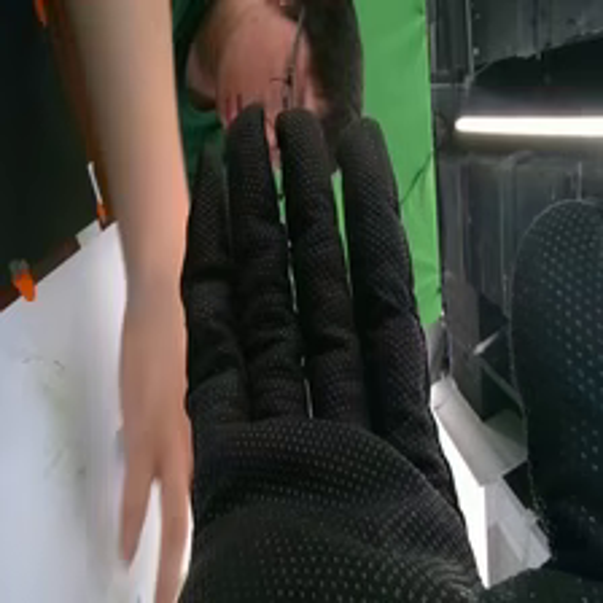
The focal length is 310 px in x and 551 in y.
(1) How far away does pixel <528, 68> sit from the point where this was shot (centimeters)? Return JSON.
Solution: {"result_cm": 221.7}
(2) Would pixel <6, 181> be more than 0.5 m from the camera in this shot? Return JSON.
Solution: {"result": false}
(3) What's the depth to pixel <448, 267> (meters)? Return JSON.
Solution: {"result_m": 3.613}
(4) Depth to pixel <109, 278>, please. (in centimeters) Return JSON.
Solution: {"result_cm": 32.3}
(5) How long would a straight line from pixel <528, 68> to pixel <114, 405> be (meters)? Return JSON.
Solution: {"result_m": 2.846}
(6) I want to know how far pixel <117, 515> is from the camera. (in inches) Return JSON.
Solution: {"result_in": 10.5}
